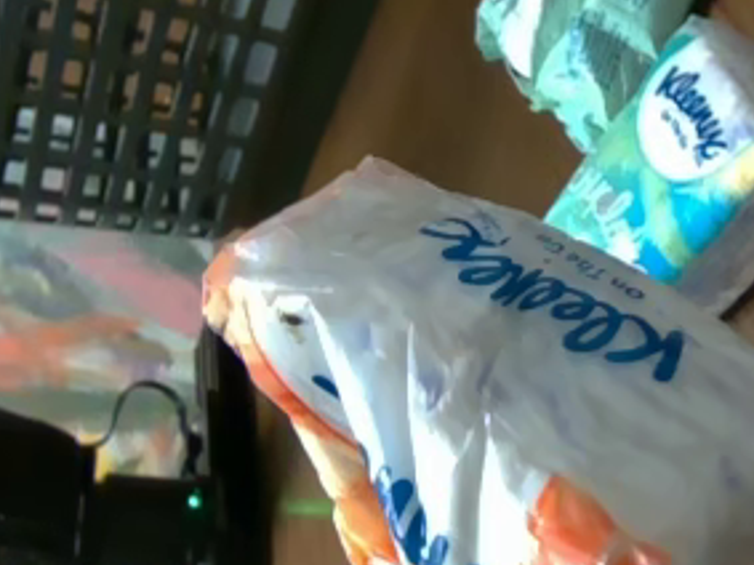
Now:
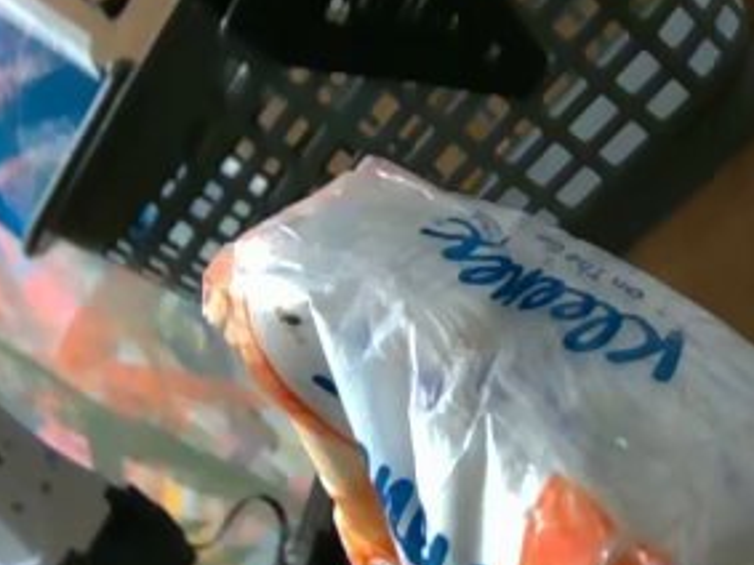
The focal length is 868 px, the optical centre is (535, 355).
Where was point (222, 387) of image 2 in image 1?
[88, 324]
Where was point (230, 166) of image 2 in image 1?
out of view
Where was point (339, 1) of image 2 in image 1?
out of view
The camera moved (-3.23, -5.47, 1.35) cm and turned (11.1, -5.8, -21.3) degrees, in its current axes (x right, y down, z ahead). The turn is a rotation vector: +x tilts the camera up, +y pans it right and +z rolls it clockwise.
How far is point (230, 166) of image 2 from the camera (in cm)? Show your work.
In image 1: out of view, so can't triangulate
Depth: about 48.6 cm
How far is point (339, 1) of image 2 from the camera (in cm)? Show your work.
In image 1: out of view, so can't triangulate
Depth: about 23.2 cm
